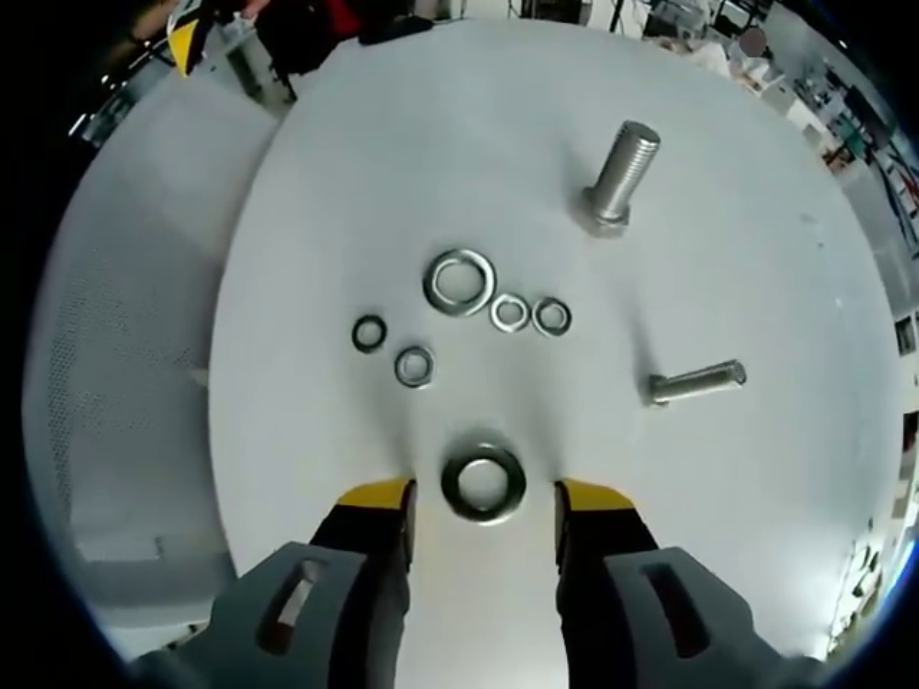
- gripper aperture needed for the washer near column 457, row 257? No need to be exact.
- About 3 centimetres
- Based on this photo, what's the distance between the washer near column 457, row 257 and the large bolt near column 636, row 144? No need to be exact.
- About 10 centimetres
